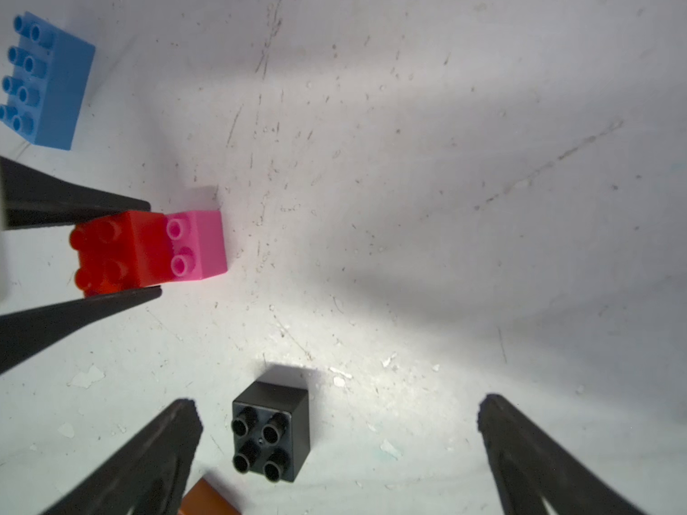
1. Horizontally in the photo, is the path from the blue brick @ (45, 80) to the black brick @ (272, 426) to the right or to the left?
Right.
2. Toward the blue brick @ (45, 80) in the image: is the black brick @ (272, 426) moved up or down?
Up.
